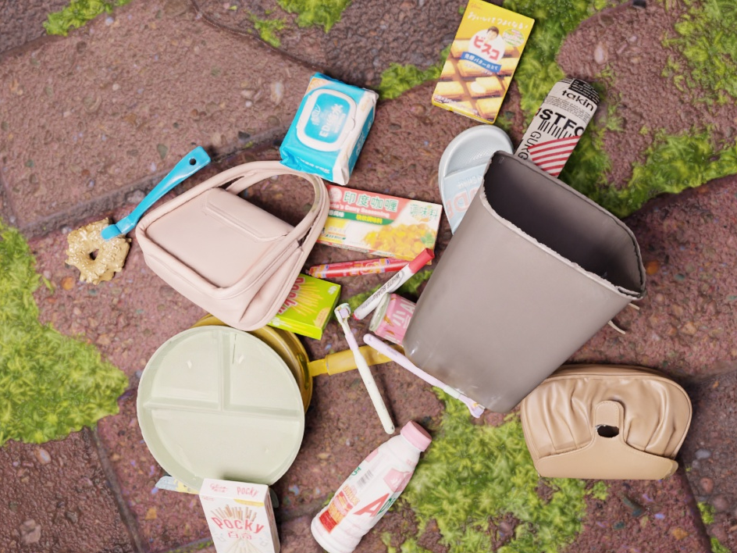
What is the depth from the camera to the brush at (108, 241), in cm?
96.2
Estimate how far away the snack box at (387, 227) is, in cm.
93.9
